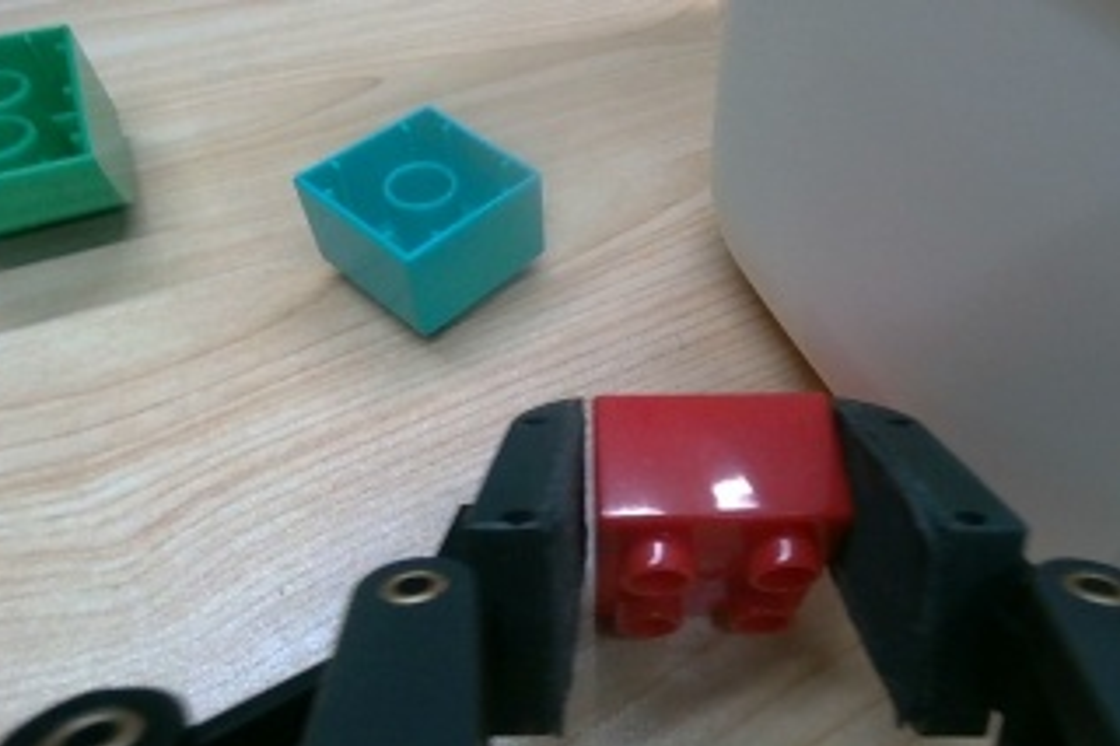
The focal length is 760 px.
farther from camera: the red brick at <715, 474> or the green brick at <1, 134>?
The green brick.
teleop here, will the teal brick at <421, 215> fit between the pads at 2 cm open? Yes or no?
No.
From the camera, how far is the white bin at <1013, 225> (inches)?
Approx. 3.1 in.
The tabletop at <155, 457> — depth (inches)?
Approx. 5.0 in.
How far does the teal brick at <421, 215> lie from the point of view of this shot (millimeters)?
Approx. 134 mm.
